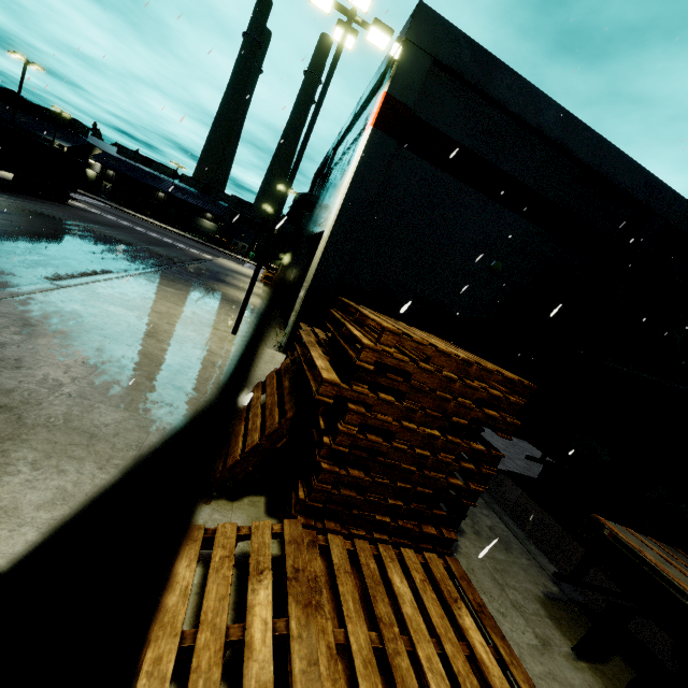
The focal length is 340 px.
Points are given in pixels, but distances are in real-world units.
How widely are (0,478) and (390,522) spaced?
3838 millimetres

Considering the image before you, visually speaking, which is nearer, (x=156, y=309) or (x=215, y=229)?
(x=156, y=309)

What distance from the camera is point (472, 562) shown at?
4.91 m

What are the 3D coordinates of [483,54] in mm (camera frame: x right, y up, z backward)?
(4173, 8685, -10312)

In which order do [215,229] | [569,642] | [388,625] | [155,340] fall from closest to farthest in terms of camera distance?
1. [388,625]
2. [569,642]
3. [155,340]
4. [215,229]

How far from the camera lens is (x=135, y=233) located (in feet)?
99.1

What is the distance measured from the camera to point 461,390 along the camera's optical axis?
352cm

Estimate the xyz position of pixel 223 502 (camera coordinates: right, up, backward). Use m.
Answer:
(-1.43, -1.87, -4.06)

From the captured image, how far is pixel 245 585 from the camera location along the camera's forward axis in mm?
3201

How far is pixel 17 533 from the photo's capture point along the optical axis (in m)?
2.82

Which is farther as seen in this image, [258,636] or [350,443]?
[350,443]

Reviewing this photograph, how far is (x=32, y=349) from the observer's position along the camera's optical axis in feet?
18.0

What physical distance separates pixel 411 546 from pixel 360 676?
172cm

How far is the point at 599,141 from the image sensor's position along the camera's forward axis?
38.7 feet

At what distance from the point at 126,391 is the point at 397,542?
15.1ft

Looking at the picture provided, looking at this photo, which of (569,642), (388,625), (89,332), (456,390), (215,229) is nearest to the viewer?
(388,625)

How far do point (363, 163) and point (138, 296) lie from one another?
8153mm

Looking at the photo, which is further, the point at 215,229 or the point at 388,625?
the point at 215,229

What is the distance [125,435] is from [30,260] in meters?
10.1

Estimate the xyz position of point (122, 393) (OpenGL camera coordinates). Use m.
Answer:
(-3.45, -0.78, -5.35)

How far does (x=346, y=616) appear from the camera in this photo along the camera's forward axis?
2.71 m

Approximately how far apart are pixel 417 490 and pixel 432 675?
151 cm

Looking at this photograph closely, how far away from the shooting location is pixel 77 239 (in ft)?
56.3
